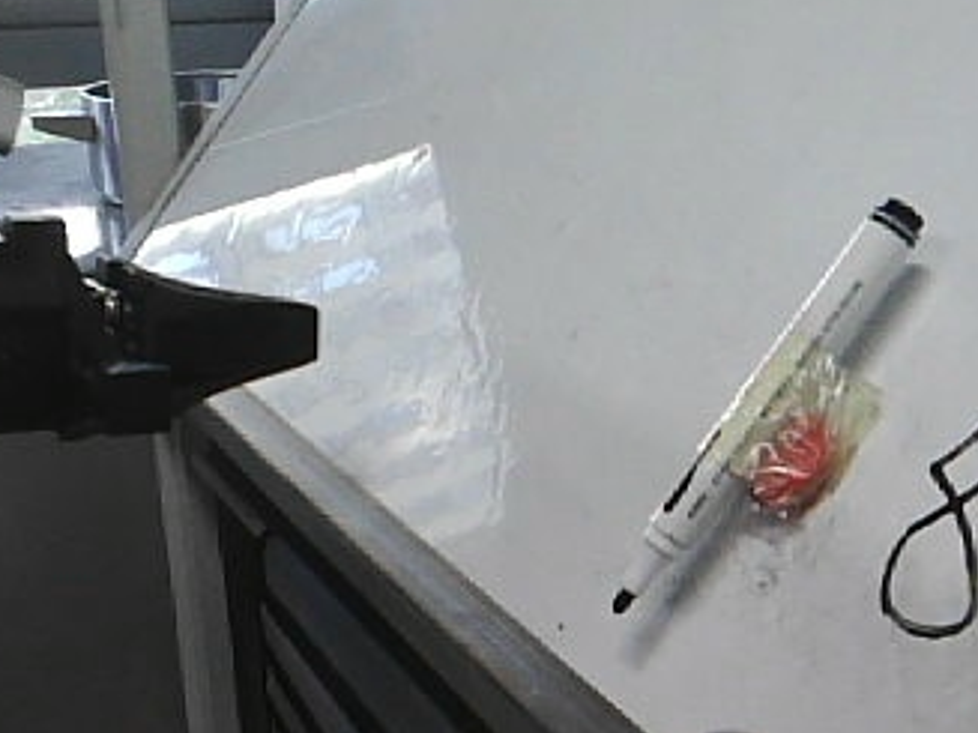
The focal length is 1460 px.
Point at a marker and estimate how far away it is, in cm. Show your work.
Location: (847, 291)
Edges: (615, 612), (910, 209)
Size in pixels = sqrt((910 - 615)^2 + (612 - 209)^2) = 499 px
Actual size: about 14.6 cm
Distance from the camera = focal length * actual size / size in pixels = 1460 * 14.6 / 499 = 42.7 cm
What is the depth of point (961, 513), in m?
0.366
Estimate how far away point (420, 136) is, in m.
0.705
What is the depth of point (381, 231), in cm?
69.0
